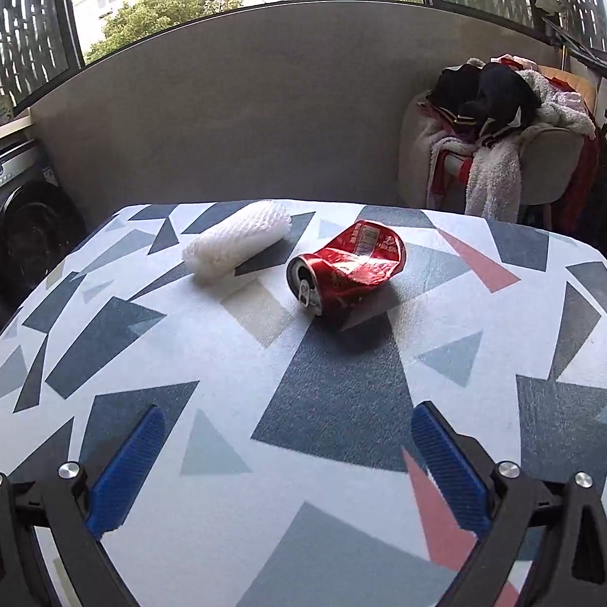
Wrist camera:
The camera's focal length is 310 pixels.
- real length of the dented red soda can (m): 0.105
